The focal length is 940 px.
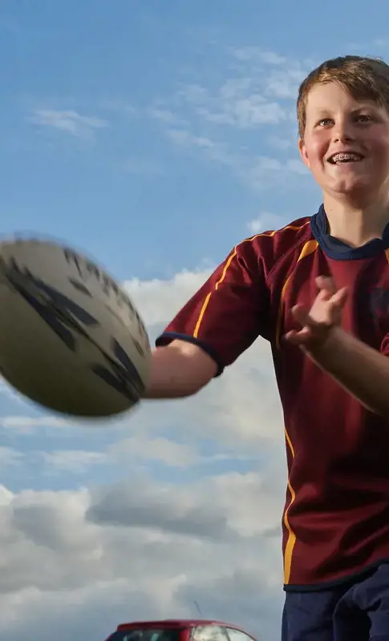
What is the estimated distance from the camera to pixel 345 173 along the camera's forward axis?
405cm

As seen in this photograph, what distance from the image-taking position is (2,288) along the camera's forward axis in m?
3.58

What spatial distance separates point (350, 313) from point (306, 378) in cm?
33

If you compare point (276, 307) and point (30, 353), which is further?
point (276, 307)

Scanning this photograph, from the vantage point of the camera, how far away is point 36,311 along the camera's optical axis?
11.6ft

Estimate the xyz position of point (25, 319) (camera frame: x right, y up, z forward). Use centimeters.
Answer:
(-63, 0, 353)

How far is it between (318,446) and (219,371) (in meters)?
0.54

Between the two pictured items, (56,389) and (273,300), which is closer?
(56,389)

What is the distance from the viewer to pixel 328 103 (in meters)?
4.08

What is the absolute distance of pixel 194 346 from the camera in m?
4.05

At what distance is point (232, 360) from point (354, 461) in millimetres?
697

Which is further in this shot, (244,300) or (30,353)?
(244,300)

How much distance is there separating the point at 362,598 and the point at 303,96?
2.21 m

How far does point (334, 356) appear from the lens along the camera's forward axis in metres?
3.38

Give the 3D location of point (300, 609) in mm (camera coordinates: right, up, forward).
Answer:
(429, -1172, 3824)

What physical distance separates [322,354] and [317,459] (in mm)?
687

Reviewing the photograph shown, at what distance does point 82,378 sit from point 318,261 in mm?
1240

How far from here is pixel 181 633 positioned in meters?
14.0

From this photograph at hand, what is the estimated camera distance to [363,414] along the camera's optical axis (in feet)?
12.5

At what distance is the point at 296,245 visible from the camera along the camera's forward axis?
4.32 metres

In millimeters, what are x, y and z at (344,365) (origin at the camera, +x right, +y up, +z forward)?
(542, -164, 3406)
